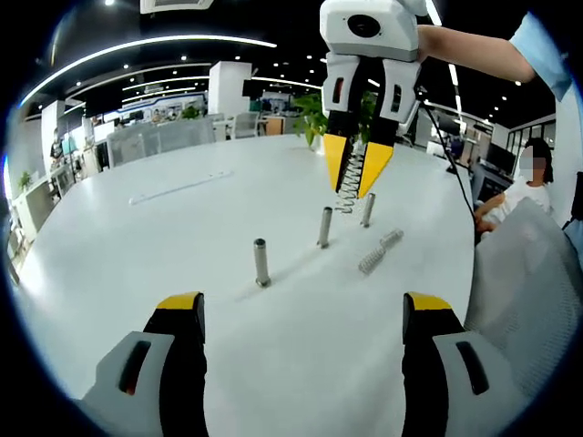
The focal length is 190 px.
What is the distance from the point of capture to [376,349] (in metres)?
0.135

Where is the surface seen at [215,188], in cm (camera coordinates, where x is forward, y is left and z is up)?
(41.9, 19.5, 5.6)

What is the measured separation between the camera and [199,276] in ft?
0.658

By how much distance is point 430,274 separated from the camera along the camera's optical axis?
0.708 feet

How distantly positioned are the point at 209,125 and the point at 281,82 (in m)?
5.843

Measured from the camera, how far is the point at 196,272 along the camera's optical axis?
0.205 metres

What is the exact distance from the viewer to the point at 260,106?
11.143 feet

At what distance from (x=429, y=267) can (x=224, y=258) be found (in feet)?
0.950

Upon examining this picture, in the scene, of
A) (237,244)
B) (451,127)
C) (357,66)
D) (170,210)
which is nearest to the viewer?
(357,66)

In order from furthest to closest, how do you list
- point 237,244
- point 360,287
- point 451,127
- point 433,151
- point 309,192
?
point 433,151
point 451,127
point 309,192
point 237,244
point 360,287

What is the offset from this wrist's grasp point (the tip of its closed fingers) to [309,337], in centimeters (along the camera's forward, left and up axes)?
(3.4, -0.6, -5.5)

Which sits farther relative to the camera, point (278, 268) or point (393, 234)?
point (393, 234)

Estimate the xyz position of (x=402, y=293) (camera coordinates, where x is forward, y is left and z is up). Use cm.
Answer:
(19.3, -12.3, -9.6)

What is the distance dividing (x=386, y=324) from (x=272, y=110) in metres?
6.284

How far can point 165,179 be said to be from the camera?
1.520 ft

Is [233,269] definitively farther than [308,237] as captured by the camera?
No

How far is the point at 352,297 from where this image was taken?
0.192 metres

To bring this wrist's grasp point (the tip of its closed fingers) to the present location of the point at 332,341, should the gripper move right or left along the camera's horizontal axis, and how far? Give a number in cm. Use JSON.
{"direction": "right", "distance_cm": 2.7}

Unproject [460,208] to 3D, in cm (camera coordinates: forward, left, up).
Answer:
(42.0, -47.4, 1.2)

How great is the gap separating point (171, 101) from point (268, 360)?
7.139 metres

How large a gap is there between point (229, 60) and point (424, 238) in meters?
6.165

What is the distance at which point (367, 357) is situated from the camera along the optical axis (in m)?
0.129

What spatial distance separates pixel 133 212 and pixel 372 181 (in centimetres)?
44.6

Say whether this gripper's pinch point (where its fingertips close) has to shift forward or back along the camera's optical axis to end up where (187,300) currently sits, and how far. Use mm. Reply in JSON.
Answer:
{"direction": "back", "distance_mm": 31}

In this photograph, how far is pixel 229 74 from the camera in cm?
403.8

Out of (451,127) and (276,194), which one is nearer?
(276,194)

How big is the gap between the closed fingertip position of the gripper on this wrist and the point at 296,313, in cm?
7.1
